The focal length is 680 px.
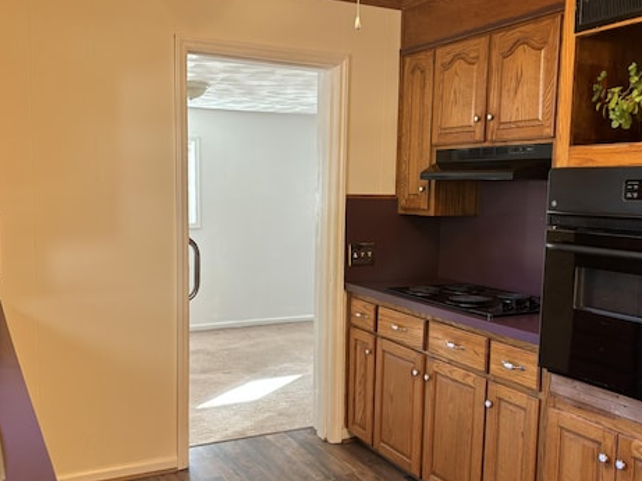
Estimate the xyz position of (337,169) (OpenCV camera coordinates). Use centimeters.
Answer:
(9, -37, 359)

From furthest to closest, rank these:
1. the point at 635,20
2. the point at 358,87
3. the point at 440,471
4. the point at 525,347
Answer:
the point at 358,87 > the point at 440,471 > the point at 525,347 > the point at 635,20

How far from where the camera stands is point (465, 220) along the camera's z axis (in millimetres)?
3700

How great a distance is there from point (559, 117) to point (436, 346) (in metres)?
1.13

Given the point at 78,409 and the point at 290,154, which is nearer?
the point at 78,409

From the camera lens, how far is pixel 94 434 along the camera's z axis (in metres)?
3.12

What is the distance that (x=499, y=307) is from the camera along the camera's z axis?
9.45ft

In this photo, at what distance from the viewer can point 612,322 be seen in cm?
217

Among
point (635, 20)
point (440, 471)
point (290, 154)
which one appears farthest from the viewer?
point (290, 154)

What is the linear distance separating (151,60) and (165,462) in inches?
75.7

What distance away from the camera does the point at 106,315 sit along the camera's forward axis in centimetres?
310

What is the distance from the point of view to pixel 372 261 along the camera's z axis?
3.71 m

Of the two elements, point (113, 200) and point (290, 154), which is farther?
point (290, 154)

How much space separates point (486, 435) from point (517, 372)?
34 centimetres

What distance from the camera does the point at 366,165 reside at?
3665mm

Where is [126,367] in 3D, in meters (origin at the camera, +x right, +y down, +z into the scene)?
(-0.93, 0.60, 3.17)

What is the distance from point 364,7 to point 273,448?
2.39 meters

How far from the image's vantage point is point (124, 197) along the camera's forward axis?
10.1 feet

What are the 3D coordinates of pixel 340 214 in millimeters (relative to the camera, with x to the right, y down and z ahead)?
(102, -140, 3608)

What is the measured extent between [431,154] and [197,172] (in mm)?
3596

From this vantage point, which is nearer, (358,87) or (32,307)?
(32,307)

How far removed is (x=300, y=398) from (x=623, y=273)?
2812 millimetres

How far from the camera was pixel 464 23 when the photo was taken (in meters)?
3.27
